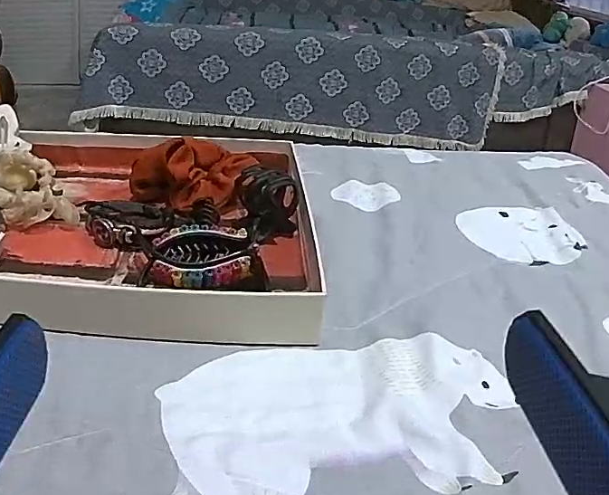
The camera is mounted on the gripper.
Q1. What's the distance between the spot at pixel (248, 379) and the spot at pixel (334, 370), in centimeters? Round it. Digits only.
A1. 4

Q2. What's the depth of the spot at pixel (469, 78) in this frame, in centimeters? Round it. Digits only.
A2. 170

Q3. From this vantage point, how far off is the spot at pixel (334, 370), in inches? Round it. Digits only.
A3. 11

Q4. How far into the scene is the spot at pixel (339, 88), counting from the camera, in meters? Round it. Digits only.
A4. 1.65

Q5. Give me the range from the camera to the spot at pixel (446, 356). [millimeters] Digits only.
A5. 296

